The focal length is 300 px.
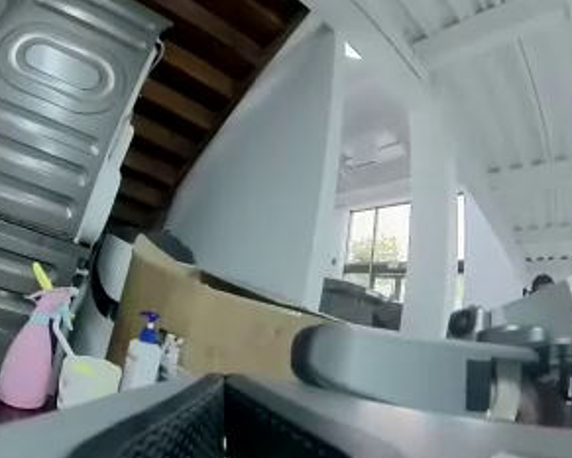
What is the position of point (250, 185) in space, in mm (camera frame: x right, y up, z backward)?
(-201, 253, -1705)

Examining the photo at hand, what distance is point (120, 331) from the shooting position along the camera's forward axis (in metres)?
0.799

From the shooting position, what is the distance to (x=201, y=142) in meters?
2.058

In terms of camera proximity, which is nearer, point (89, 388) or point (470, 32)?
point (89, 388)

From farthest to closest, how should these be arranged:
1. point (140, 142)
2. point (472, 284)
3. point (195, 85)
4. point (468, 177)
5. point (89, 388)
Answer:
point (472, 284) → point (468, 177) → point (140, 142) → point (195, 85) → point (89, 388)

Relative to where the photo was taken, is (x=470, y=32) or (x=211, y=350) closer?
(x=211, y=350)

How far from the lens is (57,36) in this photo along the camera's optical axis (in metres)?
0.625

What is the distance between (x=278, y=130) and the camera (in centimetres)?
168.8

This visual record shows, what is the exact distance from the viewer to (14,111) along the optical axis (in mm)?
549

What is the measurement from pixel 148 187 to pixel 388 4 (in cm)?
220.7

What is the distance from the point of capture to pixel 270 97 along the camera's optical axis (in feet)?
6.180

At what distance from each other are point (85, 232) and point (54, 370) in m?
0.434

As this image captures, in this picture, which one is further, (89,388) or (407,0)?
(407,0)

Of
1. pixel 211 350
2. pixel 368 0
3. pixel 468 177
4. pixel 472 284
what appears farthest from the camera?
pixel 472 284

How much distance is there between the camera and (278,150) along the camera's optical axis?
161.8 cm

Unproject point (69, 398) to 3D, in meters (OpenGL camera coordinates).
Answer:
(-0.328, -0.272, -0.347)

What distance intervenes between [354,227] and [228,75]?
3.408 metres

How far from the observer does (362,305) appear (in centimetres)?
155.7

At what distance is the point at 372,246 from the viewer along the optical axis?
14.597 feet

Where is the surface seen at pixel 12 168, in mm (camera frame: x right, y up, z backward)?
(-683, 163, -548)

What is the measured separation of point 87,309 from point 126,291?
576mm

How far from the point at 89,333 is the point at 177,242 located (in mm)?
659

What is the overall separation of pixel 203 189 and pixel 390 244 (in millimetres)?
3006
